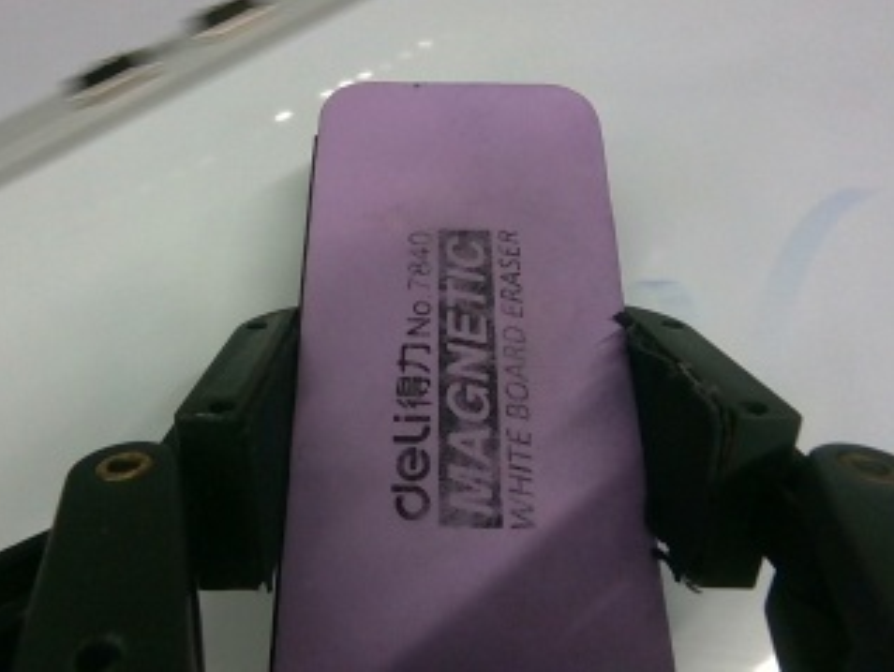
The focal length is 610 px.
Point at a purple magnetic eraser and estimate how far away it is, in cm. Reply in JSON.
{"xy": [470, 566], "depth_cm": 7.4}
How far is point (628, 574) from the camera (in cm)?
7.5
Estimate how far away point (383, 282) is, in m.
0.087
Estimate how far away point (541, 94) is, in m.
0.098
